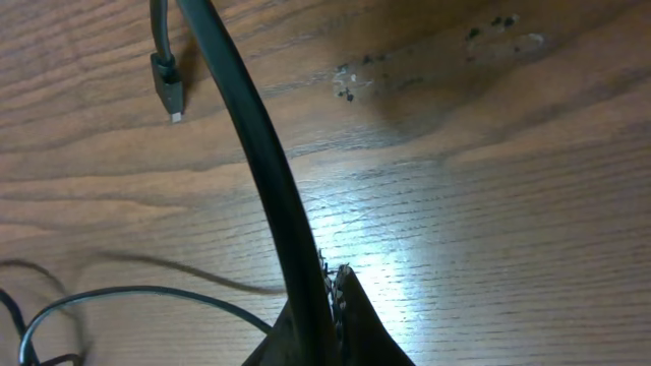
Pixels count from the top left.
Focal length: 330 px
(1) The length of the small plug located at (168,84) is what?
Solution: Probably 2.9 centimeters.
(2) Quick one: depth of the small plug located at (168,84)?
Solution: Its depth is about 15.3 centimeters.
